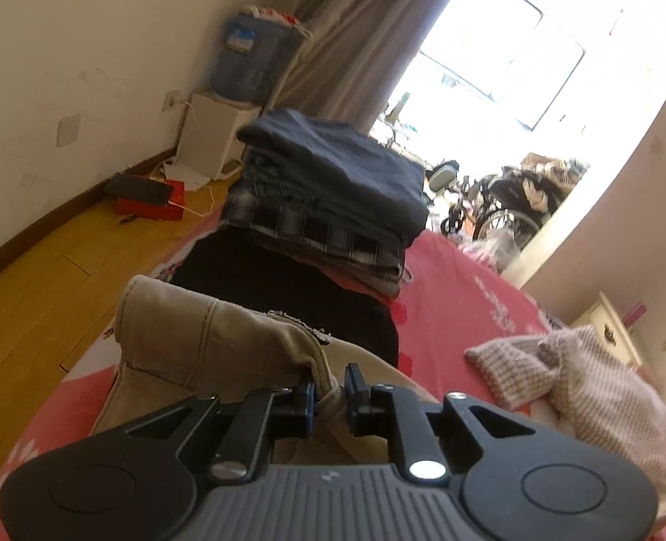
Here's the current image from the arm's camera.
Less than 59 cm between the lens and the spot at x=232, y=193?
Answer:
Yep.
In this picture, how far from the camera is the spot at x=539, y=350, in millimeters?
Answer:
535 mm.
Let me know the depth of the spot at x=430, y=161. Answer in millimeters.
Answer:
2479 mm.
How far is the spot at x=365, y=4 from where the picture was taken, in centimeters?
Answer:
111.2 cm.
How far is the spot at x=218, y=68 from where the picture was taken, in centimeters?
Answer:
114.3 cm.
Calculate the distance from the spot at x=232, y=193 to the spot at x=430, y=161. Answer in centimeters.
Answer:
237.7 cm.
